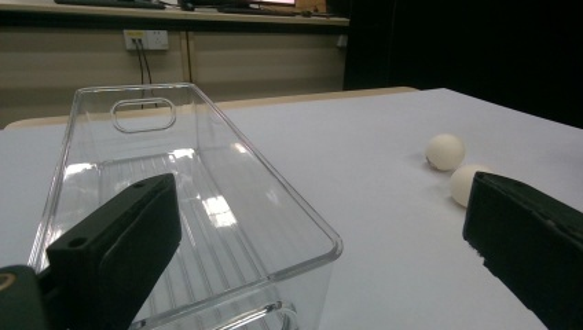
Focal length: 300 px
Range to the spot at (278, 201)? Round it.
about 6 in
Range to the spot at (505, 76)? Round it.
about 35 in
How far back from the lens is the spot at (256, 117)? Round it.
about 17 in
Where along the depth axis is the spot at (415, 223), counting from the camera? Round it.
about 10 in
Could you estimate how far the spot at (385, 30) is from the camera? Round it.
about 51 in
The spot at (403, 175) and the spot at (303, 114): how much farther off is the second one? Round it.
about 6 in
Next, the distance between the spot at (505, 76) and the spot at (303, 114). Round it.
about 31 in
